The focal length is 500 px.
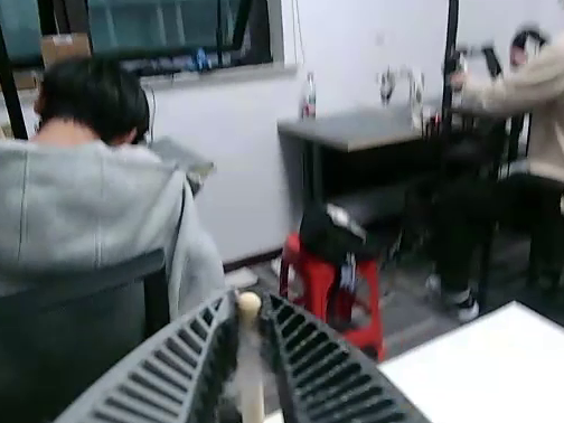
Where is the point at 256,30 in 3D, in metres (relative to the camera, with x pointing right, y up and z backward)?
(-0.114, 0.819, -2.285)

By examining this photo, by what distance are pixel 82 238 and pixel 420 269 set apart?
1.963 m

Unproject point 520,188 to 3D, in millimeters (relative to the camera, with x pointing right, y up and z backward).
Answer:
(830, 80, -1781)

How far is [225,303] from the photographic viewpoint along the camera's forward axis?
0.122 m

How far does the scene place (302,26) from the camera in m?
2.303

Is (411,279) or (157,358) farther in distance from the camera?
(411,279)

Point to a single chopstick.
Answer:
(252, 407)

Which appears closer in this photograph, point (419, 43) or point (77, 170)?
point (77, 170)

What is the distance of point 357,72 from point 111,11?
46.70 inches

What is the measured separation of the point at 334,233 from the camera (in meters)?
1.648

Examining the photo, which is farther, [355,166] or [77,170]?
[355,166]

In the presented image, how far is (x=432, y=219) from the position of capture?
80.60 inches

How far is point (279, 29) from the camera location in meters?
2.263

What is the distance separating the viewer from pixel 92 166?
2.297ft

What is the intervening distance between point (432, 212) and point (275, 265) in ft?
2.708

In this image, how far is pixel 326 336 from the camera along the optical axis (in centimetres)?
10.8

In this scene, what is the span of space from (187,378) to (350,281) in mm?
1575

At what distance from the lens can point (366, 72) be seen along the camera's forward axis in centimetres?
254.8
